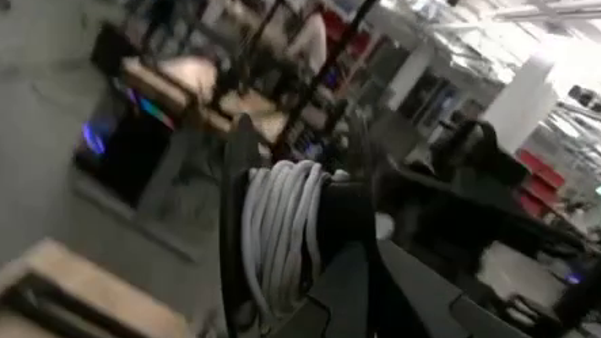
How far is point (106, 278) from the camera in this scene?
87.3 centimetres

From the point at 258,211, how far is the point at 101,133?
8.810 feet

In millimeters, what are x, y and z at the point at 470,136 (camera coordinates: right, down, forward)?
(144, -28, 366)

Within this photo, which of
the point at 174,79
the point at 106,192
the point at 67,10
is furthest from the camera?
the point at 67,10

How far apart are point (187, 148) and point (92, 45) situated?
2.575 meters

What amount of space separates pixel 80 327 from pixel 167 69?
178.8 centimetres

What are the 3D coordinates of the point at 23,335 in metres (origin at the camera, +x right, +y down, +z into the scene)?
(-0.423, 0.256, 0.686)

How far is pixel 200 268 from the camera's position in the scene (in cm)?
244.8

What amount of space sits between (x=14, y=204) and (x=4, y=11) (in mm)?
2465

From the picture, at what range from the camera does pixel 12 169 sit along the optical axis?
225.3cm

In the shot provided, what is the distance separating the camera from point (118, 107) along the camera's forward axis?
2.492 metres

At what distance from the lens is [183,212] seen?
2.832 meters

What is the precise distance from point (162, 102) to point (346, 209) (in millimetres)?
2178

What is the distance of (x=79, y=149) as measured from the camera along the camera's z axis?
2631mm

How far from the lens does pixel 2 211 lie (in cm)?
197.5

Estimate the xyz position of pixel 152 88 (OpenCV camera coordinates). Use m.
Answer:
(-0.688, -0.373, 2.113)

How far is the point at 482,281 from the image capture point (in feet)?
0.954

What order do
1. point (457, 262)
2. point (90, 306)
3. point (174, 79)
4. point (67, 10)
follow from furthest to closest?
1. point (67, 10)
2. point (174, 79)
3. point (90, 306)
4. point (457, 262)

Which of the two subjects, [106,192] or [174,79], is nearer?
[174,79]

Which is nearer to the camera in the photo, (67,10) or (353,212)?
(353,212)

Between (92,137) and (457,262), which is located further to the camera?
(92,137)

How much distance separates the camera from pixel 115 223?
2362 mm

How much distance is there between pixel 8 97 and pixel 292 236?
126.26 inches
